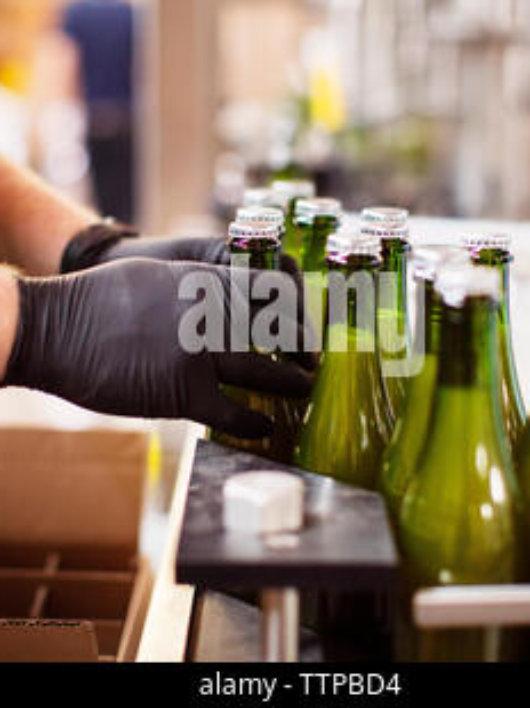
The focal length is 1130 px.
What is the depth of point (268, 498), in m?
0.668
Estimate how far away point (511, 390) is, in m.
1.020
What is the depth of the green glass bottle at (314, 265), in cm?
112.8
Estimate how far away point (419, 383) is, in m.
0.892
